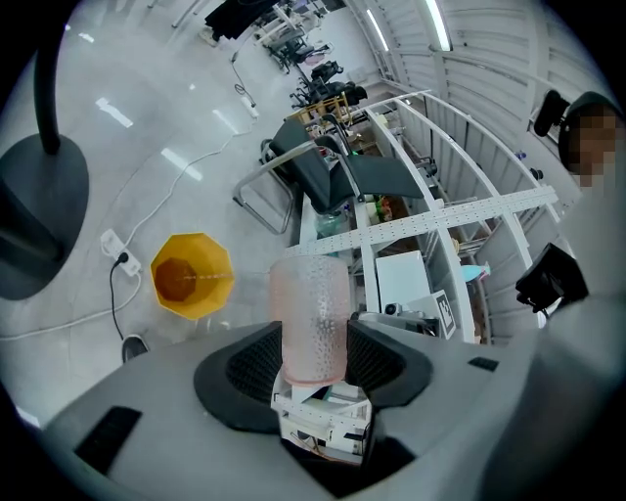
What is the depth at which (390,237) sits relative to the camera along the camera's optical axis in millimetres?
745

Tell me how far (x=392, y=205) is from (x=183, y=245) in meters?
1.673

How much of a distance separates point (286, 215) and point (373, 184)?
720 mm

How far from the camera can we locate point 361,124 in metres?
2.288

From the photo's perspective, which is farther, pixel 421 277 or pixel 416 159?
pixel 416 159

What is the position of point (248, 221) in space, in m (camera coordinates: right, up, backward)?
(-0.397, 0.162, -0.844)

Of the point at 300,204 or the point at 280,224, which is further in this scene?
the point at 300,204

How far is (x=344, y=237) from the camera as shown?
887 mm

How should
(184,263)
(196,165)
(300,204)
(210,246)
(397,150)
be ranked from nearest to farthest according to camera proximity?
(210,246) → (184,263) → (196,165) → (397,150) → (300,204)

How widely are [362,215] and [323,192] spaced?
0.296 metres

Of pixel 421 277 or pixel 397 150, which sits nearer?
pixel 421 277

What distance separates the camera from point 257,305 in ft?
2.540

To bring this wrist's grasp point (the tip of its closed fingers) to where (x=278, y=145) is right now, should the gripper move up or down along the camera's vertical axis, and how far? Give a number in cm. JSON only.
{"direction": "up", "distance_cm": 47.4}

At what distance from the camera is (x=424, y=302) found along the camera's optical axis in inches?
6.72

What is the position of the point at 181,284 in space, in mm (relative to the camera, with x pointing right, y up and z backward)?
(-521, -141, -454)

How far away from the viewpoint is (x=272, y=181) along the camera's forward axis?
1116 mm

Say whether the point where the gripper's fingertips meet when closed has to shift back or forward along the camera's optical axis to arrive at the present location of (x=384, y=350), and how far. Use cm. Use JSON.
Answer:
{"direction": "back", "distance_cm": 4.3}

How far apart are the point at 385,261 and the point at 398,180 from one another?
1.573ft

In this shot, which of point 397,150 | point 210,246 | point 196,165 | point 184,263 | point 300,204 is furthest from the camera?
point 300,204

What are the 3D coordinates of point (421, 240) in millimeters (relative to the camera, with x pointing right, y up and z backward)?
(912, 69, -1100)

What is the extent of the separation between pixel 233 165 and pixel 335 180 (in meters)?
0.668

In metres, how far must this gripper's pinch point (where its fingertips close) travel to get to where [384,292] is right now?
0.687

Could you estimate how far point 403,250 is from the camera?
4.079ft

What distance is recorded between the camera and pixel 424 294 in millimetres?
592

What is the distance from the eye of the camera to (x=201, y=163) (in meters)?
0.594

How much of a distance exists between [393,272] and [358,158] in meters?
0.798

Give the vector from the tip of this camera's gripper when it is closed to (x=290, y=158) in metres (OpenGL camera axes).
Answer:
(-0.108, 0.424, -0.435)
